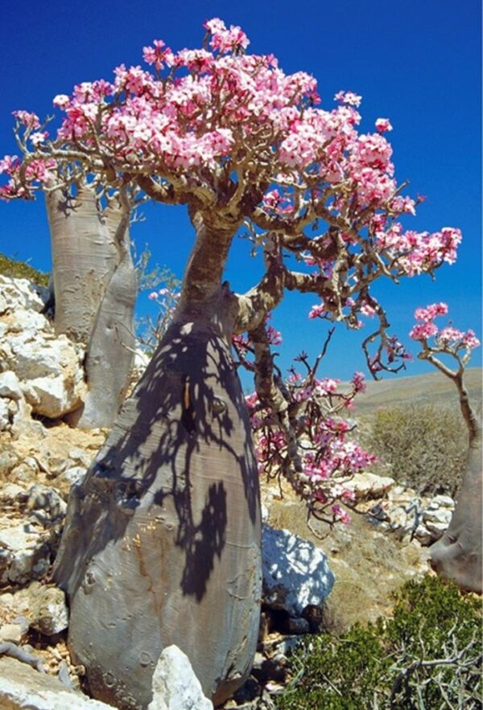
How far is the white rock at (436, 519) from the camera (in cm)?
814.1
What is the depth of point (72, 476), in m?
4.758
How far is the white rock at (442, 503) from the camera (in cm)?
881.2
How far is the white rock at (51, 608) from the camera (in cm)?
317.0
